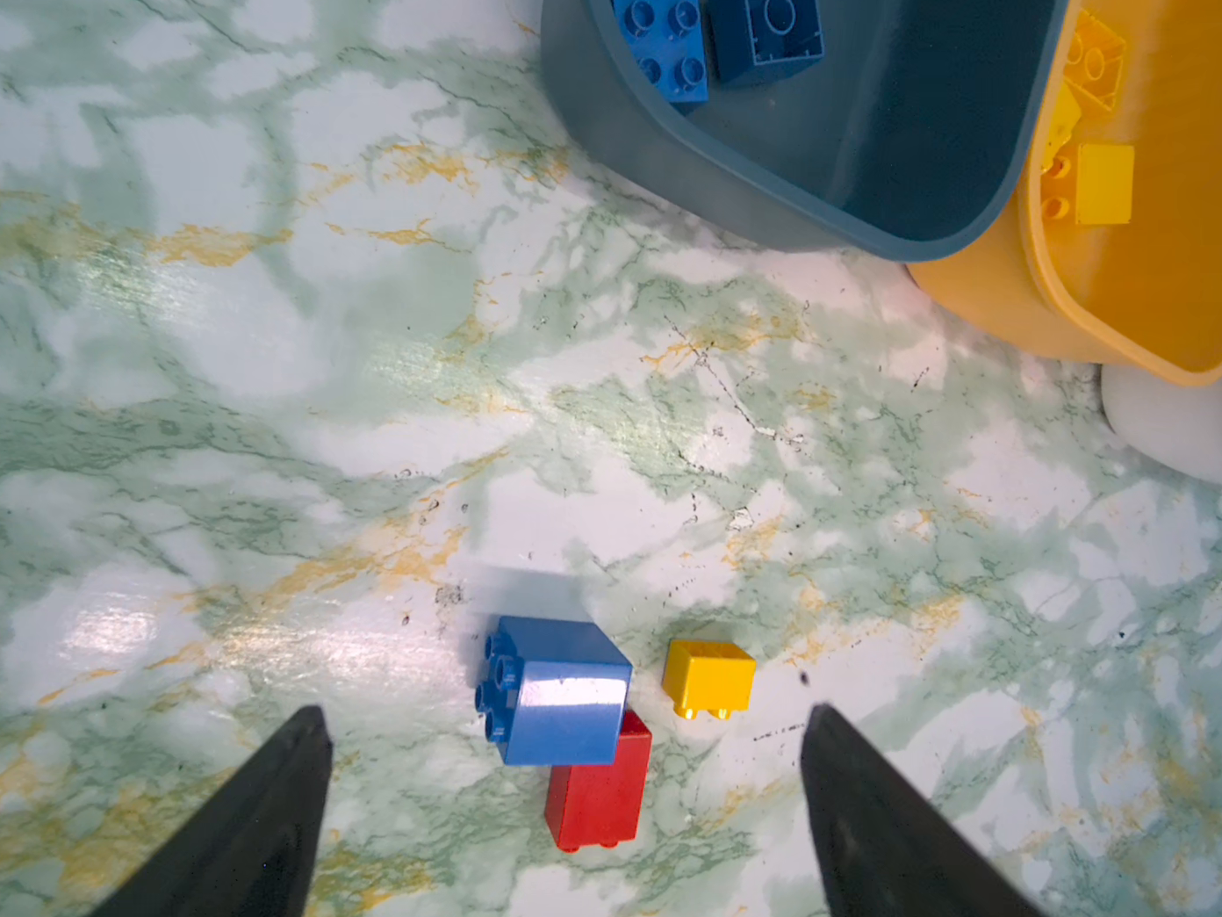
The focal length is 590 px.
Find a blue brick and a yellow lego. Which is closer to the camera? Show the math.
Blue brick: pixel (557, 675), depth: about 18.7 cm
Yellow lego: pixel (710, 668), depth: about 22.8 cm
Compare the depths: 18.7 < 22.8
Answer: blue brick
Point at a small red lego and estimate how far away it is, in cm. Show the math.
Location: (593, 812)
Edge pixels: (552, 773), (643, 788)
Span in pixels = sqrt((643 - 552)^2 + (788 - 773)^2) = 92 px
Real span: about 3.6 cm
Depth = focal length * real span / span in pixels = 590 * 3.6 / 92 = 23.1 cm
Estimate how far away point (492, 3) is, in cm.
19.5
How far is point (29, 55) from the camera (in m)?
0.15
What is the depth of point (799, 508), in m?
0.26
